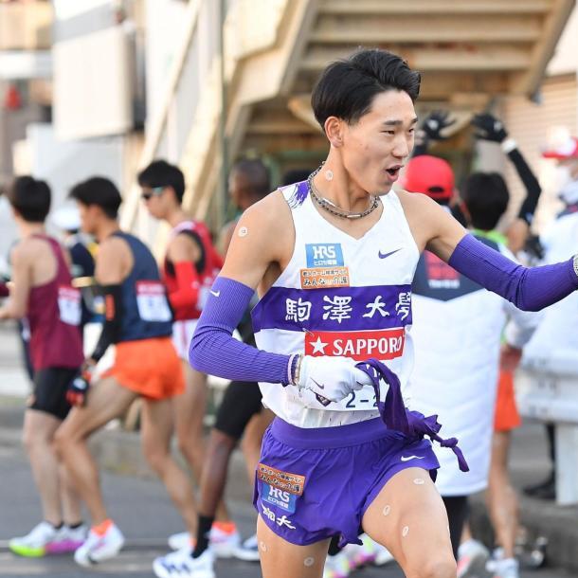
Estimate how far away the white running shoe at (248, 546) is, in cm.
2293.7
